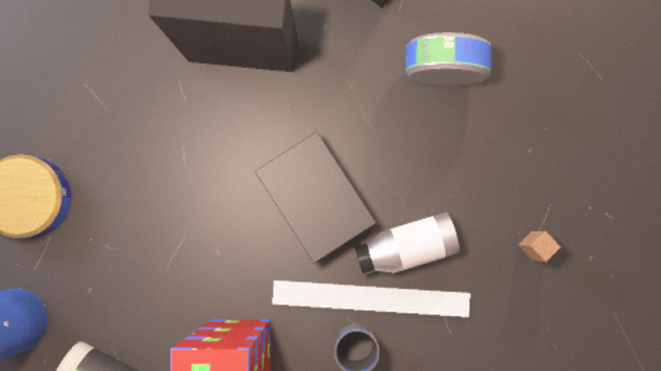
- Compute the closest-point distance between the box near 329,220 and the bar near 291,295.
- 22 mm.
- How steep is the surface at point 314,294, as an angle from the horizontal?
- 0 degrees.
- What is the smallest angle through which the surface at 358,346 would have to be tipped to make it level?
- 0 degrees.
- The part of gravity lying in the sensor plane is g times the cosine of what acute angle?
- 86 degrees.
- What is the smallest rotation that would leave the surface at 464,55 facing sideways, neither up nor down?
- 77 degrees.
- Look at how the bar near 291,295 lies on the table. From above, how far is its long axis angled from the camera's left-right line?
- 4 degrees.
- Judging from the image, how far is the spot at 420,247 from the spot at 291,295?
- 147 mm.
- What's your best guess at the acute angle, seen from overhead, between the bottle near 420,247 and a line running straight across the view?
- 17 degrees.
